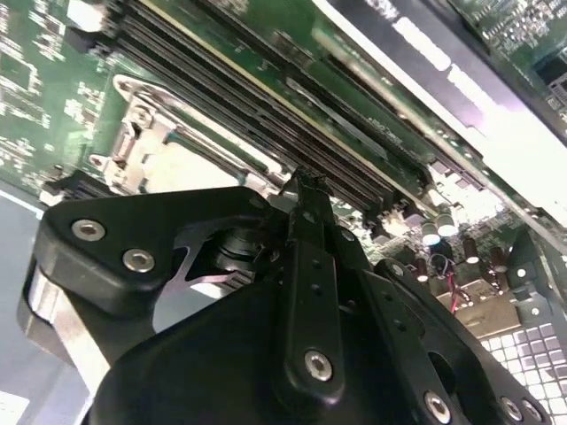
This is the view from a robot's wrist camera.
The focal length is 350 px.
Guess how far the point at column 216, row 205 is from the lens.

~101 mm

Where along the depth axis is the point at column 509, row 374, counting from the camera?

~86 mm

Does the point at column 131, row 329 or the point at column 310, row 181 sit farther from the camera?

the point at column 310, row 181

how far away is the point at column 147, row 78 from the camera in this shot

~148 mm

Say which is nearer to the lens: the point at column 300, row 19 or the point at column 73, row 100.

the point at column 300, row 19

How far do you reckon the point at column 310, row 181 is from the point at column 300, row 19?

~60 mm

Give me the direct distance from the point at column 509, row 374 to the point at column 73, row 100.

~196 mm

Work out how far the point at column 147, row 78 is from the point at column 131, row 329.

~116 mm

